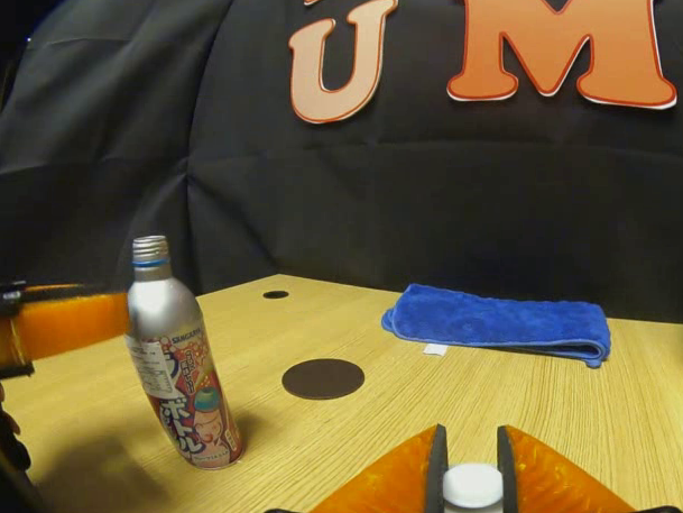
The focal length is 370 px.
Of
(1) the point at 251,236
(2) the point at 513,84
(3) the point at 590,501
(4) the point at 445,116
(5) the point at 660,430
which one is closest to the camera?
(3) the point at 590,501

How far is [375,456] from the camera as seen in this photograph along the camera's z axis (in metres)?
0.261

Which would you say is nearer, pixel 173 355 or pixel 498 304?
pixel 173 355

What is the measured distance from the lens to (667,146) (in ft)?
1.093

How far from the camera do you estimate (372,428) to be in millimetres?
303

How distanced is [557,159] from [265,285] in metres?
0.698

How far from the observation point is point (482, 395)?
33.0 cm

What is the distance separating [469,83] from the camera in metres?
0.519

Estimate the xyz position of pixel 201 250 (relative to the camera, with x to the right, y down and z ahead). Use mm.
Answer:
(-423, -23, 1009)

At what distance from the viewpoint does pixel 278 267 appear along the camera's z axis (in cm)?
95.5

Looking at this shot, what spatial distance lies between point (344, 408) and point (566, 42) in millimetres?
660

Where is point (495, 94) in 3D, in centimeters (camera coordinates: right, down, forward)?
(22.7, -30.8, 49.6)

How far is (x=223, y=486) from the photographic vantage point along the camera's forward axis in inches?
9.16

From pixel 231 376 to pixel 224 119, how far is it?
2.808ft

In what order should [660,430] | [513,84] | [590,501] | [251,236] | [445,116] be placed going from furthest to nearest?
[251,236], [445,116], [513,84], [660,430], [590,501]

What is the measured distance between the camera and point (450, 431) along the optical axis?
0.278 m

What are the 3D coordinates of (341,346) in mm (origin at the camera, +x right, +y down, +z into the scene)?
(-5, 144, 506)

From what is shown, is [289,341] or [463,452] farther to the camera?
[289,341]

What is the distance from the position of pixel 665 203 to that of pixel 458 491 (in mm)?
538

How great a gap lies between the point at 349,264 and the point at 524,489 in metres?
0.713

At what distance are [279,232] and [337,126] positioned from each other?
1.108ft

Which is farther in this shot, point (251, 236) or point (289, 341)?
point (251, 236)

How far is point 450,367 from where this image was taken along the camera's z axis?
0.404m
